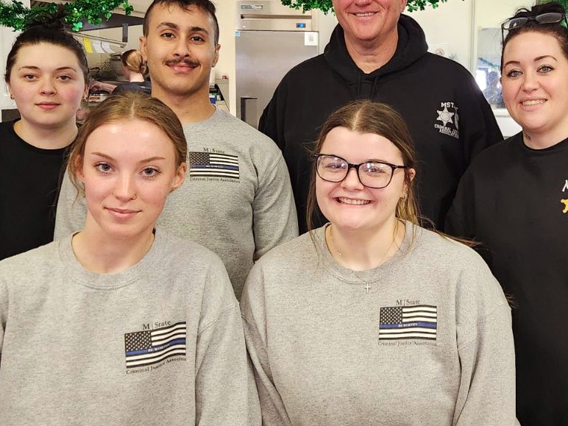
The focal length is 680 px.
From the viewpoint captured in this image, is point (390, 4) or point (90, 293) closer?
point (90, 293)

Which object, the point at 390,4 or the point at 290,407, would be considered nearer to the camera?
the point at 290,407

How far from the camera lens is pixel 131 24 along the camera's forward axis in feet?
15.8

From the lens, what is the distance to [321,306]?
1.51 meters

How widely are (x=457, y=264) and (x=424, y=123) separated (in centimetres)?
65

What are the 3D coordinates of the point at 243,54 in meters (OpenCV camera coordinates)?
(-0.37, -1.49, 6.37)

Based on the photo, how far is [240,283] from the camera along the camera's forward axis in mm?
1958

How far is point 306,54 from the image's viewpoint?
630 cm

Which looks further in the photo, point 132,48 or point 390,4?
point 132,48

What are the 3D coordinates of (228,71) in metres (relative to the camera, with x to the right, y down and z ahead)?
(-0.54, -1.38, 6.67)

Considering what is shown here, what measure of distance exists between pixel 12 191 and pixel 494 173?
1.33 m

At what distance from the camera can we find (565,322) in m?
1.52

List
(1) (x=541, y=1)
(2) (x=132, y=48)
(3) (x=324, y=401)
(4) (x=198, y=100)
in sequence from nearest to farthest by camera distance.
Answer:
(3) (x=324, y=401), (4) (x=198, y=100), (1) (x=541, y=1), (2) (x=132, y=48)

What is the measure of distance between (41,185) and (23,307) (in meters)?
0.62

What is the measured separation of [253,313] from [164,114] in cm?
49

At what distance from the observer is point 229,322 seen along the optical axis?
1531 mm

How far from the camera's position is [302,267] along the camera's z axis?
1.57 metres

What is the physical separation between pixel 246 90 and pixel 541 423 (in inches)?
206

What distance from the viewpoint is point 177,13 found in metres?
1.92

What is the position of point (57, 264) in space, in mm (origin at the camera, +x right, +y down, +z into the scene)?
(-478, 108, 1500)

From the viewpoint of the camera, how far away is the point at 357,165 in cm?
146

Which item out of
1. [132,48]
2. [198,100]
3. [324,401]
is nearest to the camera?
[324,401]

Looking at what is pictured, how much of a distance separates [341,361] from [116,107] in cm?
73
